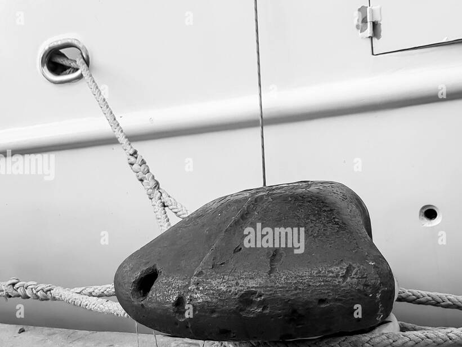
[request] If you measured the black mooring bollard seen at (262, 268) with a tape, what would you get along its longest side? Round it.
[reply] 18 inches
